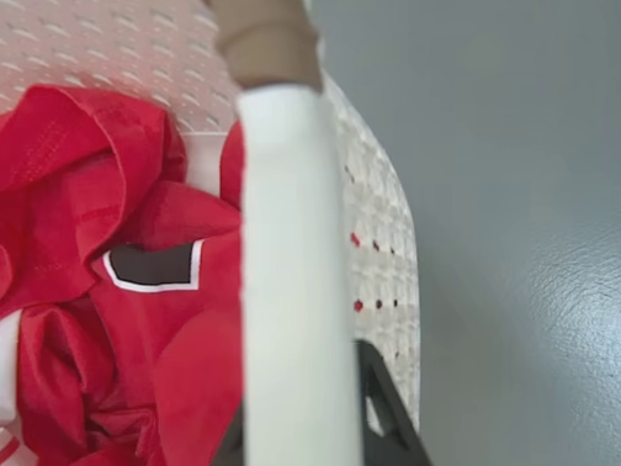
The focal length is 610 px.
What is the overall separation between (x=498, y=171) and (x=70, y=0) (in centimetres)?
13.5

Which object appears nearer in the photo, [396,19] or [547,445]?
[547,445]

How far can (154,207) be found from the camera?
20.3cm

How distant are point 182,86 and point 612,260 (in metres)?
0.141

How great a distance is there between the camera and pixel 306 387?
6.2 centimetres

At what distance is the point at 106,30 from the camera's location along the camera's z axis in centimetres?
17.1

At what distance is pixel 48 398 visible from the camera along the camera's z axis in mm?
201

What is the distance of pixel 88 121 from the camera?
0.636ft

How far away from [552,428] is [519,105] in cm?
10.3

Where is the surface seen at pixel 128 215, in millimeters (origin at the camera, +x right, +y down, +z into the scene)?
(-59, -5, 198)

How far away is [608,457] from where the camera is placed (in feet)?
0.582

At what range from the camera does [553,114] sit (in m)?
0.198

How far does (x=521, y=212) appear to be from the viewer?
7.73 inches

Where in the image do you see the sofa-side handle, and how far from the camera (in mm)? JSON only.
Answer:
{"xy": [295, 241], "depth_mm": 66}

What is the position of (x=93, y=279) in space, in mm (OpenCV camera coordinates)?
(-74, 16, 205)

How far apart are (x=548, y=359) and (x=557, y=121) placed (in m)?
0.075
